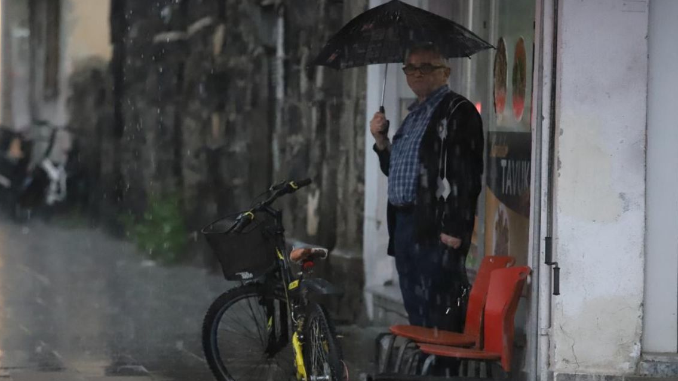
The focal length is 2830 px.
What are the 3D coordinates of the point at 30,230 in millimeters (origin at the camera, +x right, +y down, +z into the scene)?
(-3946, 515, 36138)

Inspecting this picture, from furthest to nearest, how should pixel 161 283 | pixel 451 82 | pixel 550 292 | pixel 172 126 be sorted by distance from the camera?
pixel 172 126 → pixel 161 283 → pixel 451 82 → pixel 550 292

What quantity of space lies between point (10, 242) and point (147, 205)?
165 cm

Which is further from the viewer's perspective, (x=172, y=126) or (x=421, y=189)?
(x=172, y=126)

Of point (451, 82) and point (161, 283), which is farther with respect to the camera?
point (161, 283)

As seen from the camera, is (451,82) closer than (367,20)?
No

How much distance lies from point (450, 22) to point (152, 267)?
14725 mm

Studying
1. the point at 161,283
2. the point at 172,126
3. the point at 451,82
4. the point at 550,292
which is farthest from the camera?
the point at 172,126

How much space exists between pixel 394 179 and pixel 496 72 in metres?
2.21

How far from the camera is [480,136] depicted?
46.9 feet

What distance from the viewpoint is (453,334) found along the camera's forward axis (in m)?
14.4

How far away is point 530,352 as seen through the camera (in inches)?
557

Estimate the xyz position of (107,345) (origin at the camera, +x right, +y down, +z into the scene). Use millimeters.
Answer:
(-1520, 1017, 18555)

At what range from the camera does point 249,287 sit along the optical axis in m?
14.5

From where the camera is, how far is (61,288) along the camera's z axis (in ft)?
81.3

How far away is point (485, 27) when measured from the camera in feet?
57.4

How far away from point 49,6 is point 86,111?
6.25m

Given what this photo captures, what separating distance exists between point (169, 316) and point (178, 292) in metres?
3.24

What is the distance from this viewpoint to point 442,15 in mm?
18801

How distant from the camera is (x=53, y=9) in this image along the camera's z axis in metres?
44.7

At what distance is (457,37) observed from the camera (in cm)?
1433

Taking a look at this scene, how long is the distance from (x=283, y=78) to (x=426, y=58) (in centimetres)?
1016

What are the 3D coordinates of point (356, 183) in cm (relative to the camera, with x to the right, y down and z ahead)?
(13, -5, 2077)
